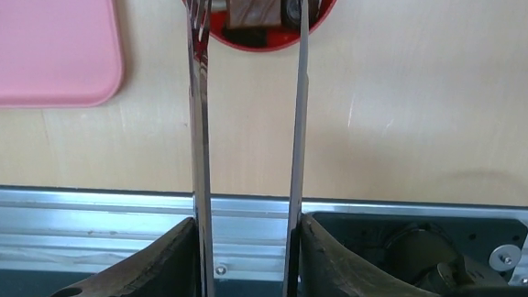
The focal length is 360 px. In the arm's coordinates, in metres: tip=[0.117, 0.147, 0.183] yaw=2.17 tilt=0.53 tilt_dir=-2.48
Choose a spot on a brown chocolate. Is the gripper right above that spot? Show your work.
Brown chocolate: at (247, 11)
Where the gripper would land: (261, 135)
Error right in the image: about -0.006 m
Error up in the image: about 0.090 m
Image right, in the arm's axes = (cos(yaw), sin(yaw)) = (cos(2.17), sin(2.17)) = (-0.564, 0.826)
Image up, in the arm's axes = (-sin(yaw), cos(yaw)) = (-0.826, -0.564)
Move = error right * image right + error up * image up = -0.006 * (-0.564, 0.826) + 0.090 * (-0.826, -0.564) = (-0.071, -0.056) m
Goal = tip + move = (0.117, 0.147) + (-0.071, -0.056) = (0.046, 0.091) m
Length of the move = sqrt((-0.071)^2 + (-0.056)^2) = 0.090 m
Lined up (within 0.02 m)? 0.090 >= 0.02, so no
